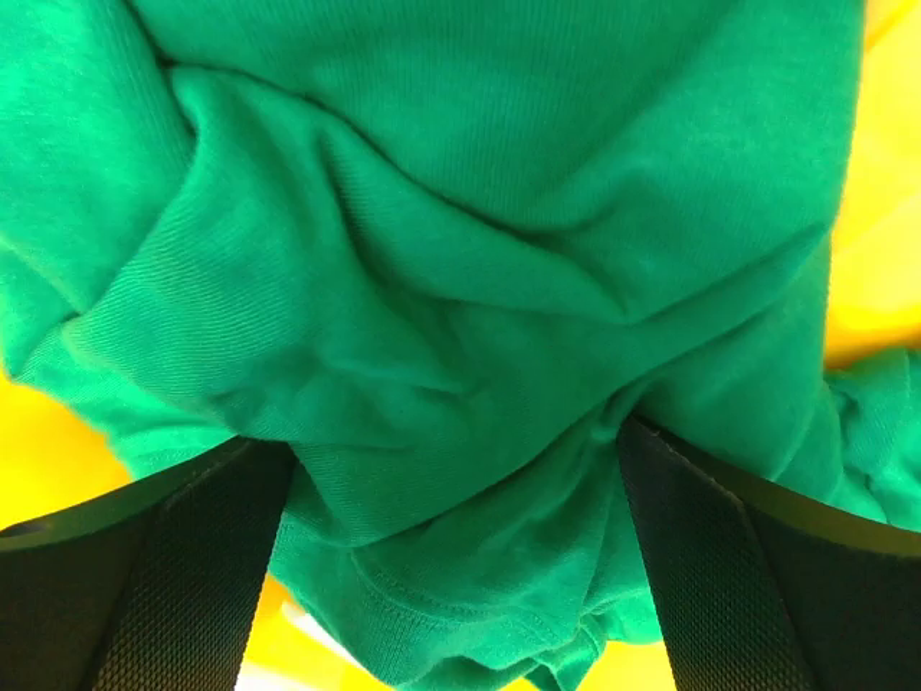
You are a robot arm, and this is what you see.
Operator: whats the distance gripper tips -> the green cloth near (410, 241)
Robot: 7 cm
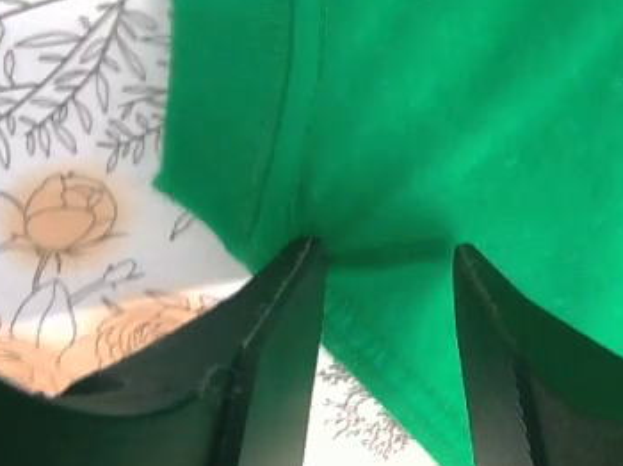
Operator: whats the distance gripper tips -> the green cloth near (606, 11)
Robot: 7 cm
